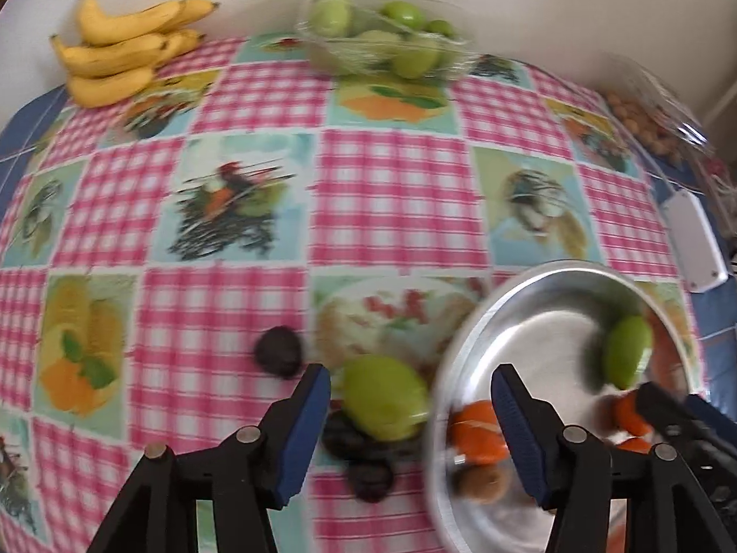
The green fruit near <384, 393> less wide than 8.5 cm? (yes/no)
yes
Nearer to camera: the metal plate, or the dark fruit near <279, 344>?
dark fruit
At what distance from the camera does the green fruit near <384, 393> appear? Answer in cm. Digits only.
15.0
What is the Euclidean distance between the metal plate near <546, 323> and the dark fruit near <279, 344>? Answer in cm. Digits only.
17.5
